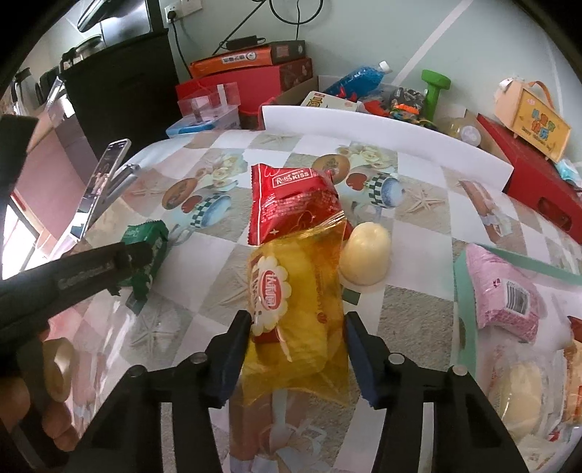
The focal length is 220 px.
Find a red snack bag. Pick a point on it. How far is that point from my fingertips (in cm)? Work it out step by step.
Where the fingertips would meet: pixel (296, 318), depth ≈ 12.9 cm
Red snack bag: pixel (291, 200), depth ≈ 14.1 cm
Forward = object depth - fingertip depth = 14.1 - 12.9 = 1.2 cm
Right of the fingertips ≈ -0.3 cm
Down from the fingertips ≈ -7.3 cm
Straight-line distance = √(forward² + right² + down²) = √(1.2² + (-0.3)² + (-7.3)²) = 7.4 cm
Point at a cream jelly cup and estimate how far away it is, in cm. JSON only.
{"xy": [365, 253], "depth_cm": 13.4}
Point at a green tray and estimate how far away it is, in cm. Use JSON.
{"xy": [462, 290], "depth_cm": 13.3}
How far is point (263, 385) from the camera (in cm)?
9.4
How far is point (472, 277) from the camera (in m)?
0.12
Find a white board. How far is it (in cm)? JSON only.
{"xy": [381, 134], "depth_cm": 26.1}
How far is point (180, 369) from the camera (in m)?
0.07
